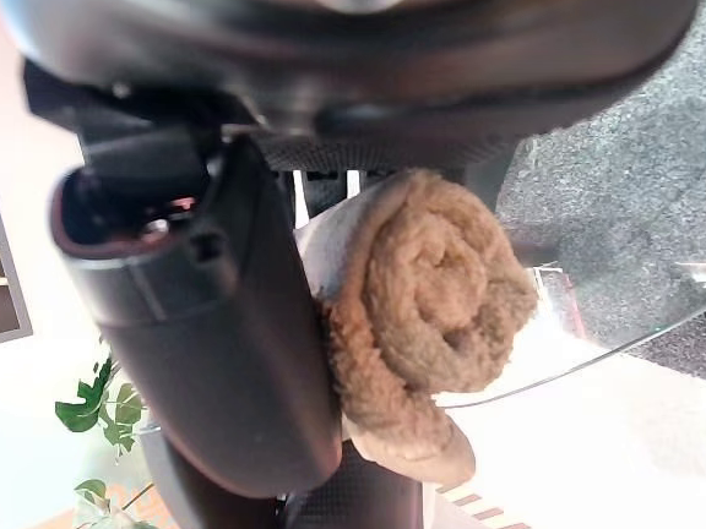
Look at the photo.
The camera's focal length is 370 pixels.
Is the gap between the camera and pixel (305, 375) smaller than 5 cm? Answer: No.
How much extra depth does pixel (68, 416) have over pixel (64, 87), in cm? Answer: 99.0 cm farther.
Can you tell if pixel (677, 292) is more than 100 cm away from the camera? Answer: No.
